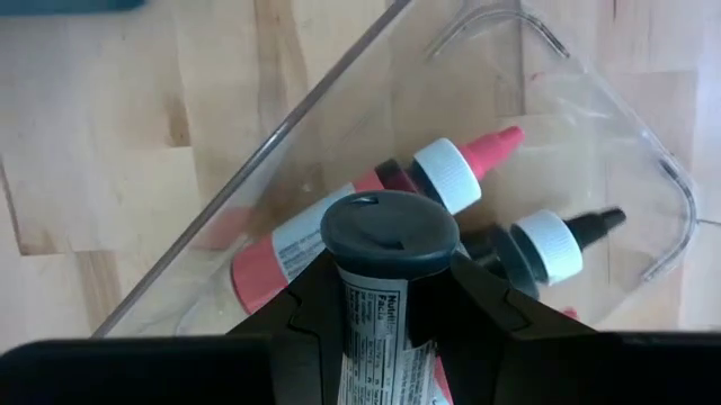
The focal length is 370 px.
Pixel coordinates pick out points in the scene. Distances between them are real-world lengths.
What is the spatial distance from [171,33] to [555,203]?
18.1 cm

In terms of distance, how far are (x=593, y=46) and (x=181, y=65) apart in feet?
0.569

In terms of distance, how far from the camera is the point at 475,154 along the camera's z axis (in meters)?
0.132

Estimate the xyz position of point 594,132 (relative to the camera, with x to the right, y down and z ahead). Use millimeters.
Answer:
(103, -30, 159)

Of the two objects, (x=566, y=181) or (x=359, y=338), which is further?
(x=566, y=181)

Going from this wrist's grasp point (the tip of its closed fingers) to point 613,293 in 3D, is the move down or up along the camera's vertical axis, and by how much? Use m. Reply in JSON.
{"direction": "down", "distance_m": 0.026}

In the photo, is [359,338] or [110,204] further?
[110,204]

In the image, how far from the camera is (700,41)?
0.152 meters

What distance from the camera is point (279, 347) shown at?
1.56 inches

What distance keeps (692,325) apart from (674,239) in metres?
0.046

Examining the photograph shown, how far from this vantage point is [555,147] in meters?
0.160

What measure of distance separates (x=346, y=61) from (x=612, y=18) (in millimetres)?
112

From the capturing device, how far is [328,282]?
7.7 cm

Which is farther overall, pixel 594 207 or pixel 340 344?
pixel 594 207

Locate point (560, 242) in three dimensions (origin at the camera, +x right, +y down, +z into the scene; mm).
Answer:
(72, 15, 131)

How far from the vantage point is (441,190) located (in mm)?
128

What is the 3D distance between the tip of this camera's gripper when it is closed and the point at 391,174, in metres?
0.035

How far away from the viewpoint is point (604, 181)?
16.3 centimetres

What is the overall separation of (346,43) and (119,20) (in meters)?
0.094

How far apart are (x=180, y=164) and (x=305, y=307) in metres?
0.122

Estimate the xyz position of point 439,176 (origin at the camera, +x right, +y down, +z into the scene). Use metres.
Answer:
(0.028, -0.008, 0.128)

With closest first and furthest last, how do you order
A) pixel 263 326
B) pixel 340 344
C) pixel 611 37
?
pixel 263 326, pixel 340 344, pixel 611 37

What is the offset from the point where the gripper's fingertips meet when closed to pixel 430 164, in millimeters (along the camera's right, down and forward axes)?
(15, -31, 20)

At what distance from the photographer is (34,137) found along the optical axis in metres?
0.158

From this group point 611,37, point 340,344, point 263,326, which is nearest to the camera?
point 263,326

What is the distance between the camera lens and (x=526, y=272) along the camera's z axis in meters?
0.129

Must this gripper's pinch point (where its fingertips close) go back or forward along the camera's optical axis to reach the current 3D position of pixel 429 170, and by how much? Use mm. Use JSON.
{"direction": "forward", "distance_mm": 20}
